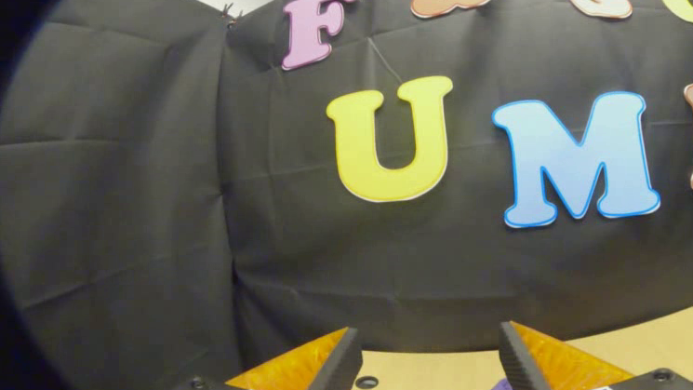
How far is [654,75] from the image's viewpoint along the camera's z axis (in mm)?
401

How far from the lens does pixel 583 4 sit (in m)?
0.50

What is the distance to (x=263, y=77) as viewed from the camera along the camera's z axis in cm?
105.6

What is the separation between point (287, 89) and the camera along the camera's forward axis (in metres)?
1.00

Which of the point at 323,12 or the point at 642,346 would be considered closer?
the point at 642,346

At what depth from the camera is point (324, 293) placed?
916mm

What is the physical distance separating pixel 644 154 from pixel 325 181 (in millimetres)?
909

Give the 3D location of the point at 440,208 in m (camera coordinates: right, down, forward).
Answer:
(0.235, 0.041, 0.719)

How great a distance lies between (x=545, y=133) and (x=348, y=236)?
2.047 ft

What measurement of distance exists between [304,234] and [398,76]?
616 mm

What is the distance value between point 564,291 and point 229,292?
47.10 inches

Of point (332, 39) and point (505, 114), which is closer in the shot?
point (505, 114)

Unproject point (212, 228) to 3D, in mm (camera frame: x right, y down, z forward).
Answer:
(-550, 147, 1110)

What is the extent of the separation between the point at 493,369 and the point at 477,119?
74.8 centimetres

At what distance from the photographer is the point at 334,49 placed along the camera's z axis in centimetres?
91.6

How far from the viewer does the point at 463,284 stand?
0.69m

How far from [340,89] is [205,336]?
1.13 m

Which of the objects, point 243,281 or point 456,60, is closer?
point 456,60

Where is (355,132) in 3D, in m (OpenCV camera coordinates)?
(0.022, -0.206, 0.854)

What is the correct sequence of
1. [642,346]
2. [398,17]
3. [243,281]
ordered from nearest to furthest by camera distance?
[642,346] → [398,17] → [243,281]

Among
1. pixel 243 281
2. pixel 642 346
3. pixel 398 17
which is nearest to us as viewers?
pixel 642 346

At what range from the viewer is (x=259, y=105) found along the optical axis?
3.476ft

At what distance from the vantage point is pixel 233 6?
1.31 metres
